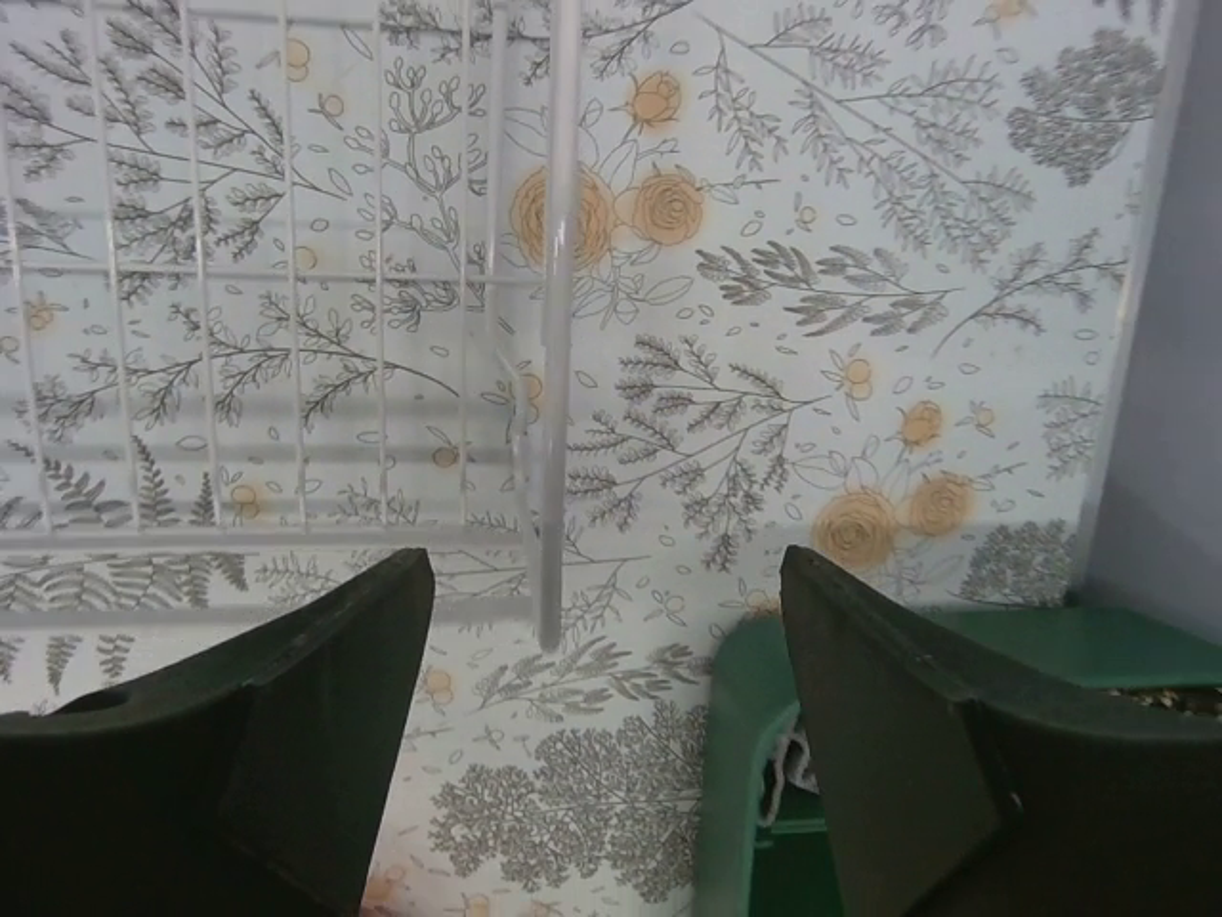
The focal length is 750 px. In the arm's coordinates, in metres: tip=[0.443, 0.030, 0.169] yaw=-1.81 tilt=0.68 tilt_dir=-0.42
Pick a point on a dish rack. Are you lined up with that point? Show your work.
Dish rack: at (44, 535)
Going straight down, the gripper lands at: (555, 437)
Offset right in the image ≈ -0.196 m
Offset up in the image ≈ -0.033 m
Image right, in the arm's axes = (cos(yaw), sin(yaw)) = (cos(-1.81), sin(-1.81)) = (-0.237, -0.972)
Image up, in the arm's axes = (-sin(yaw), cos(yaw)) = (0.972, -0.237)
Move = offset right · image right + offset up · image up = -0.196 · (-0.237, -0.972) + (-0.033) · (0.972, -0.237) = (0.014, 0.198) m
New position = tip + move = (0.443, 0.030) + (0.014, 0.198) = (0.457, 0.228) m
Distance to move = √(0.014² + 0.198²) = 0.198 m
Lined up (within 0.02 m)? 0.198 ≥ 0.02, so no
